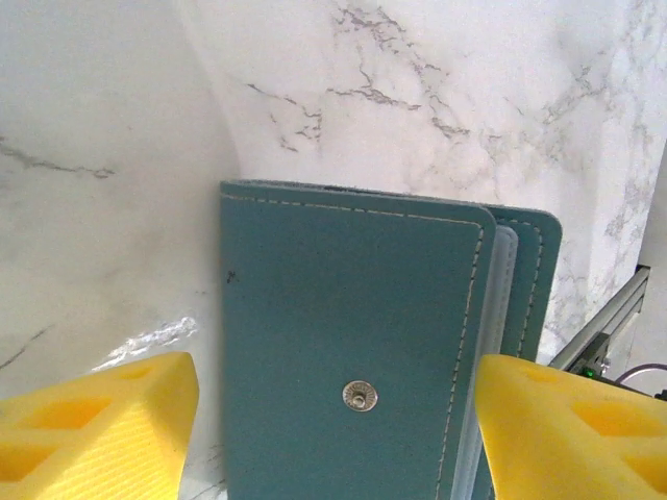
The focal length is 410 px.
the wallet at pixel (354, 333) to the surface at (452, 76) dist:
122 millimetres
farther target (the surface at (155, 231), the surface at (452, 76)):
the surface at (452, 76)
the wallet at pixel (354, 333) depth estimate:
100 millimetres
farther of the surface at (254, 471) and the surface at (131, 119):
the surface at (254, 471)
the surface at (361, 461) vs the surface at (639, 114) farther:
the surface at (639, 114)
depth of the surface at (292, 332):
105 millimetres
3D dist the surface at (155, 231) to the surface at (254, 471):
79 millimetres
